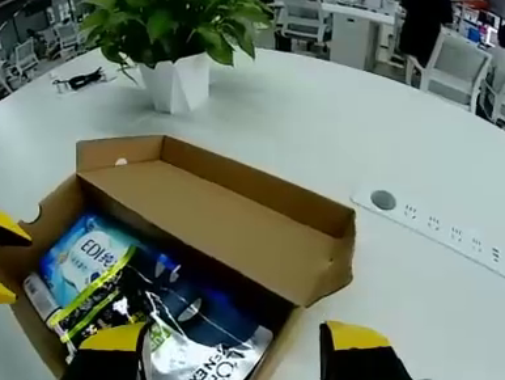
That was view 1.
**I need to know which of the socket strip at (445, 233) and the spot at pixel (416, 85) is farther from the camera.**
the spot at pixel (416, 85)

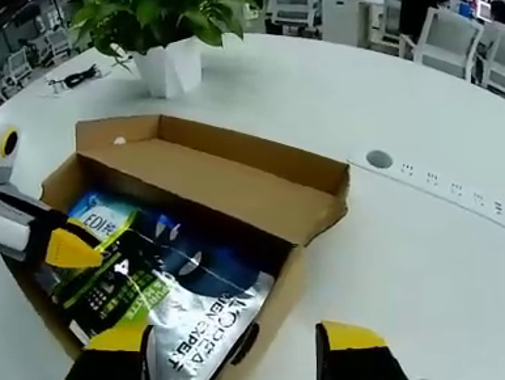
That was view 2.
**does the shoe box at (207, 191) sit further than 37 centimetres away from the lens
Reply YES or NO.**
NO

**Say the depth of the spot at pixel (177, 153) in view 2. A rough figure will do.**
36 centimetres

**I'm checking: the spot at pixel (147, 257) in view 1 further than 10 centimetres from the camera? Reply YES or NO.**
YES

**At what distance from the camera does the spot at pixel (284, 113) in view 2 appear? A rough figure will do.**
48 centimetres

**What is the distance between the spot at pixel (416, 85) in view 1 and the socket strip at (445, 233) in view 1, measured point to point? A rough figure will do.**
184 centimetres

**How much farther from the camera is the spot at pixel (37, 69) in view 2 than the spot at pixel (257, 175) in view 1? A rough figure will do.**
325 centimetres

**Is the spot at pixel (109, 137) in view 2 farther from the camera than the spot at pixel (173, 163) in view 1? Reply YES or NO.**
NO

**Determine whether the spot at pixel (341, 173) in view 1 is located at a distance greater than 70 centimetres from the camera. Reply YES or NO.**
NO

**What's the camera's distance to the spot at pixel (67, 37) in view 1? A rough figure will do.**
385 centimetres

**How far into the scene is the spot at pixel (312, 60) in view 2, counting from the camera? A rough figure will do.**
67 centimetres

